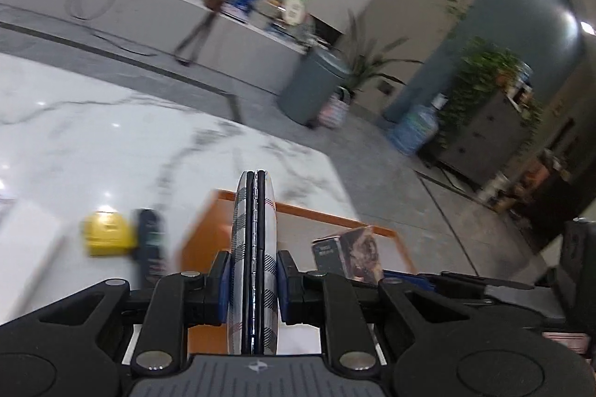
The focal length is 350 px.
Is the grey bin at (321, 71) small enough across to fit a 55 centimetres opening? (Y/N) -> Y
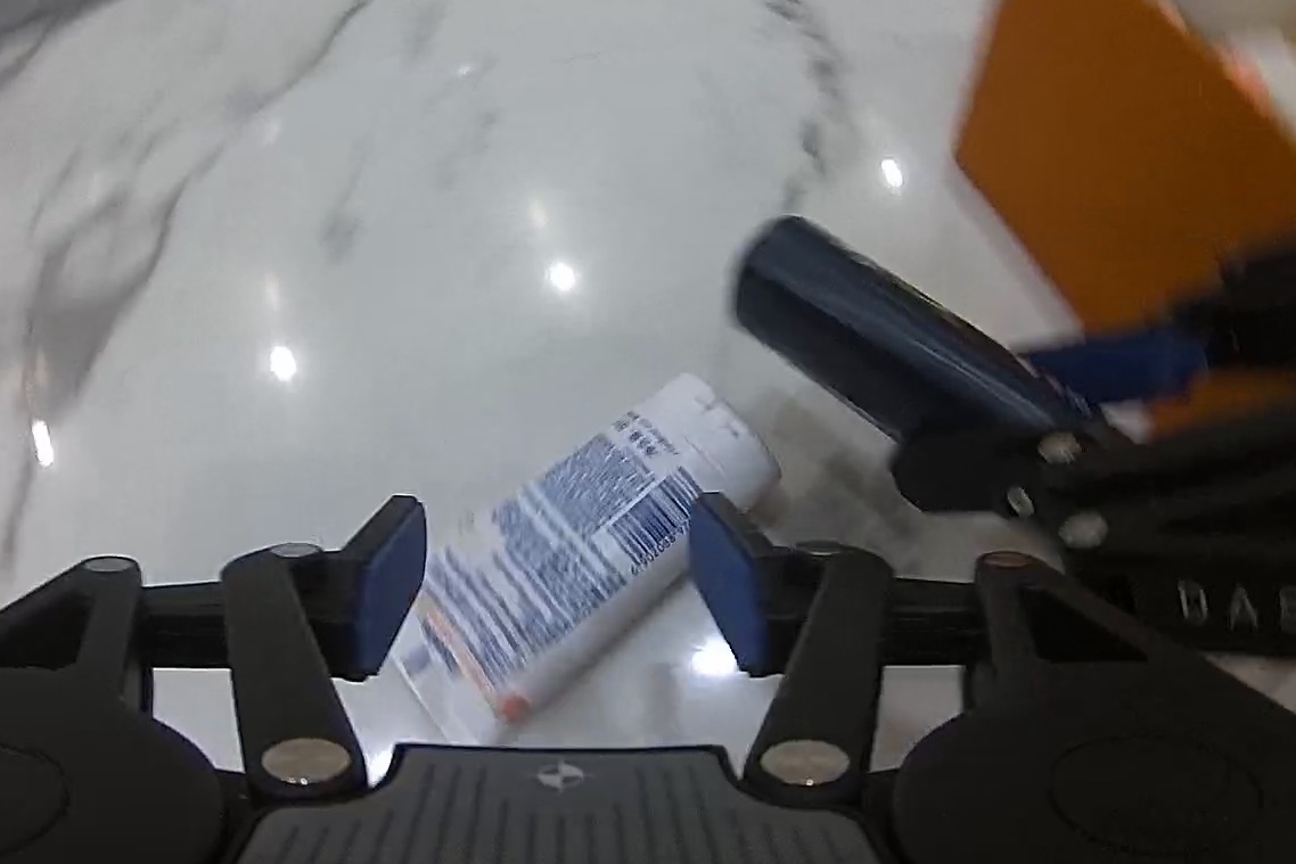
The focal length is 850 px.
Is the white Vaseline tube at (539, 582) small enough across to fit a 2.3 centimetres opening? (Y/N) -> N
